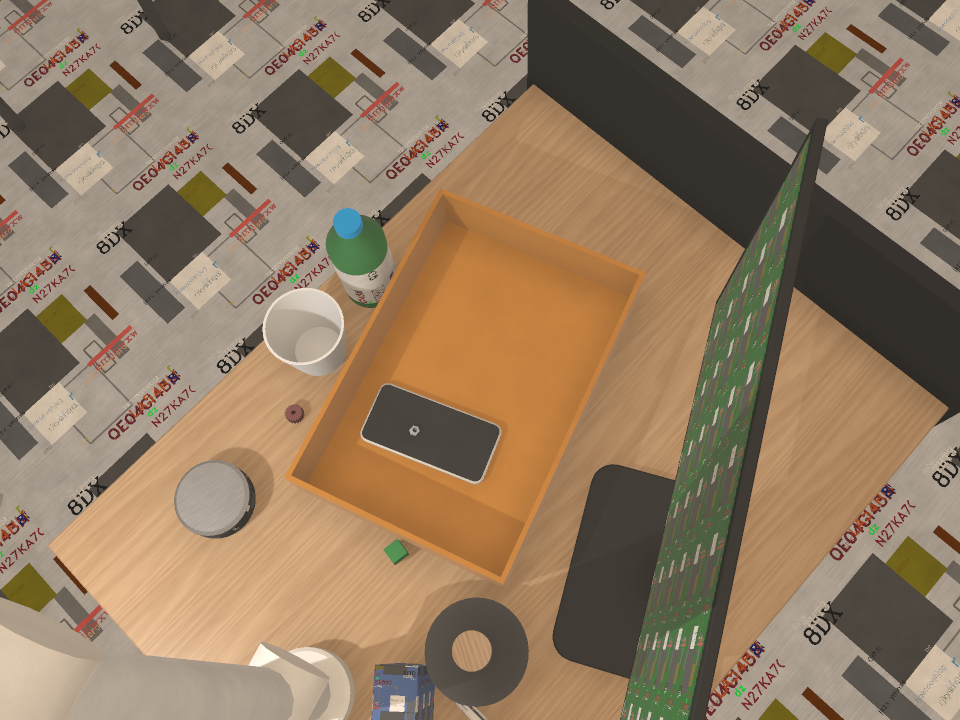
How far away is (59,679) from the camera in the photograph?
0.45 meters

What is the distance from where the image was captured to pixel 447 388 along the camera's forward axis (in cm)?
108.9

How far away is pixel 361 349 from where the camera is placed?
104.2 cm

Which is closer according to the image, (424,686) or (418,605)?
(424,686)

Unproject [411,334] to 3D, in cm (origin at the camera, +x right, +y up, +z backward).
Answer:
(-8.2, 3.1, -111.2)

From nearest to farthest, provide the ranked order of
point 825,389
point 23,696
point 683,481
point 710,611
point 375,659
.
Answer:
point 23,696 < point 710,611 < point 683,481 < point 375,659 < point 825,389

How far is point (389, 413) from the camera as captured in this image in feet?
3.53

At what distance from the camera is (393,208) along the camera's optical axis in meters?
1.95

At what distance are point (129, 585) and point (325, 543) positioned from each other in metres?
0.22

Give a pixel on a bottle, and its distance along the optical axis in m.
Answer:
[360,256], 1.005 m

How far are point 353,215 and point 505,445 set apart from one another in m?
0.31

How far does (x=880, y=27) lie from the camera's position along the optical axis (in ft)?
6.66

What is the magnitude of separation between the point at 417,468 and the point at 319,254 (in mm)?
966

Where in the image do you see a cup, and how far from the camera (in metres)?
[306,331], 1.118 metres

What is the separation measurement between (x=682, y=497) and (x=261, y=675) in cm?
40.3

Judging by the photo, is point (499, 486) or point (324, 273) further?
point (324, 273)

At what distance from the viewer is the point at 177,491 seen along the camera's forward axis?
3.391 feet

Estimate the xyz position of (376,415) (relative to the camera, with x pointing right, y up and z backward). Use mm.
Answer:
(-120, -64, -1075)

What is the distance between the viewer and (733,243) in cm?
113.2
